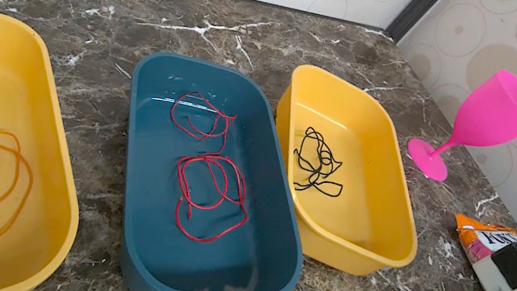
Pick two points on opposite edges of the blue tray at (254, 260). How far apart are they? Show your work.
True size ≈ 16.4 cm
Edges: (126, 178), (289, 189)
Size in the image = √((289 - 126)² + (189 - 178)²) = 163 px
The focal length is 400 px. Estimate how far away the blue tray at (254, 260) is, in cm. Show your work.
Distance from the camera = focal length × true size / size in the image = 400 × 16.4 / 163 = 40.2 cm
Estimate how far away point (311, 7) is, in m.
0.84
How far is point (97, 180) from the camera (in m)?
0.39
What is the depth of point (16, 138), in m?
0.36
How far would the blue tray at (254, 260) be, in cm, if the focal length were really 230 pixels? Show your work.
Distance from the camera = focal length × true size / size in the image = 230 × 16.4 / 163 = 23.1 cm
